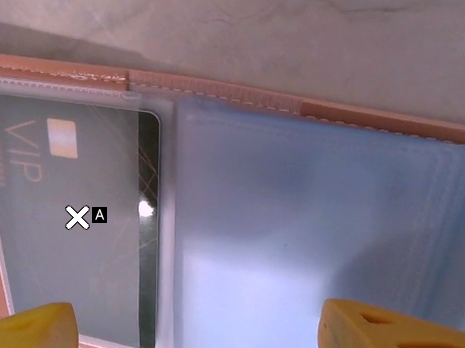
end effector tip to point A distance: 4.8 centimeters
